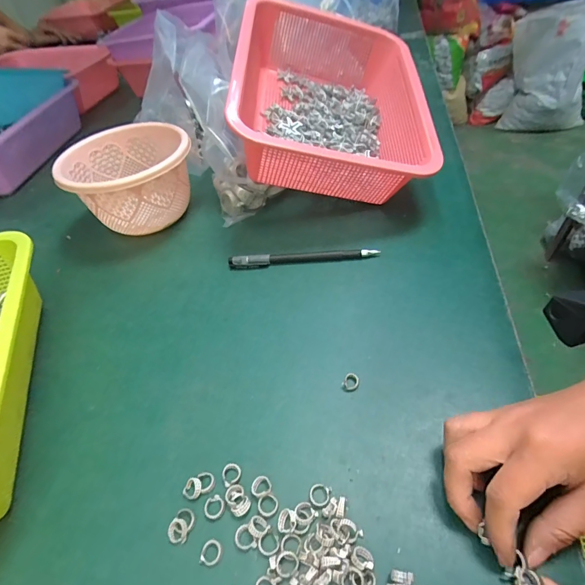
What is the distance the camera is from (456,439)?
0.21 metres

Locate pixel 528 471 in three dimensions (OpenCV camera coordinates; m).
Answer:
(0.118, 0.090, 0.181)

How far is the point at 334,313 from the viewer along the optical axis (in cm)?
32.5

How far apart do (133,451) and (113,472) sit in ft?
0.06

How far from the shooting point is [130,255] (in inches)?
16.37

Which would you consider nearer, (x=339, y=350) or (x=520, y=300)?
(x=339, y=350)

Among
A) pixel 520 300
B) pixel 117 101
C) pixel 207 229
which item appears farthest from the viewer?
pixel 520 300

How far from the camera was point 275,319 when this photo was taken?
325 millimetres

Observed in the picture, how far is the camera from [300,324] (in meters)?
0.32

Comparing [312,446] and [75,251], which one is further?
[75,251]

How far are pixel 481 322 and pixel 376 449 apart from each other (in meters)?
0.14

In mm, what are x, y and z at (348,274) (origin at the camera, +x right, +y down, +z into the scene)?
(56, -18, 357)

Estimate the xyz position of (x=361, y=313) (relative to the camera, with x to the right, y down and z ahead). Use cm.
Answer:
(6.2, 1.9, 32.4)

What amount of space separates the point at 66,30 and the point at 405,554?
1422 mm

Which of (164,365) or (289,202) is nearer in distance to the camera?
(164,365)

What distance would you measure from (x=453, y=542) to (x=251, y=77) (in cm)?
52.2

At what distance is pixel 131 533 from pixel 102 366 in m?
0.14

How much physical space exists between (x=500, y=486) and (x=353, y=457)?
87 millimetres

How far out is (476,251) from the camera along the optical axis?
1.180 ft

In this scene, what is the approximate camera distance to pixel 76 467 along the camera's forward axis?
25.9 centimetres

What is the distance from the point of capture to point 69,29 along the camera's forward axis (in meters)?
1.04

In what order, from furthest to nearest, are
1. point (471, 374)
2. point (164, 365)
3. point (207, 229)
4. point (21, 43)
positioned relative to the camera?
point (21, 43), point (207, 229), point (164, 365), point (471, 374)

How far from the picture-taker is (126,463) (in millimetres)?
255
